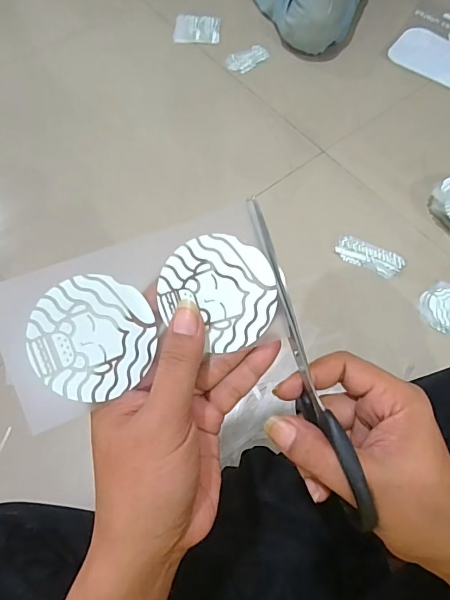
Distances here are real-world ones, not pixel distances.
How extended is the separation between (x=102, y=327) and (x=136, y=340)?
0.067 feet

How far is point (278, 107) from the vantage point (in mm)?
841

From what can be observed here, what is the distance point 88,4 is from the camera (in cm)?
96.1

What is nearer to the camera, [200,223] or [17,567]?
[200,223]

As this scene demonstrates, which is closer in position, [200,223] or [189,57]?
[200,223]

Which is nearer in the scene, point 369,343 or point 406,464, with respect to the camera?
point 406,464

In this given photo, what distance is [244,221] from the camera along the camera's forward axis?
0.753 feet

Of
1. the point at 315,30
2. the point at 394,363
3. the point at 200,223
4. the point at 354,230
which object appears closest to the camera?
the point at 200,223

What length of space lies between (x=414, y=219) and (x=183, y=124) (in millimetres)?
468

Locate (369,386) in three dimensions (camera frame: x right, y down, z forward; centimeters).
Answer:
(9.0, 5.4, 25.8)

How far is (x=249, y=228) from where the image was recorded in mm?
230

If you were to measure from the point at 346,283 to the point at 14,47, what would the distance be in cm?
92.5

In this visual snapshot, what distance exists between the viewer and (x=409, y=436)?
241 mm

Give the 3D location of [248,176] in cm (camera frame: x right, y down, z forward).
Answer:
(4.3, -23.0, 77.0)

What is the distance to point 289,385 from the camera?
0.27 m

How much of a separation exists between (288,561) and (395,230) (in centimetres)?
52.5

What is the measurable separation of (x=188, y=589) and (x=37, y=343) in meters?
0.30

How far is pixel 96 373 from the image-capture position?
0.23m

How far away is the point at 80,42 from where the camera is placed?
921 mm

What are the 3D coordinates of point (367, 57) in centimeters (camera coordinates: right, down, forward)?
(30.9, -52.6, 90.0)

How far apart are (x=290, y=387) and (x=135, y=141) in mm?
682

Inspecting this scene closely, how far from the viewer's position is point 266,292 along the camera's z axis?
0.24 m

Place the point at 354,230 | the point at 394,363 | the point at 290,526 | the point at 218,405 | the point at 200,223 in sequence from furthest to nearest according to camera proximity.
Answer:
the point at 354,230 > the point at 394,363 > the point at 290,526 > the point at 218,405 > the point at 200,223
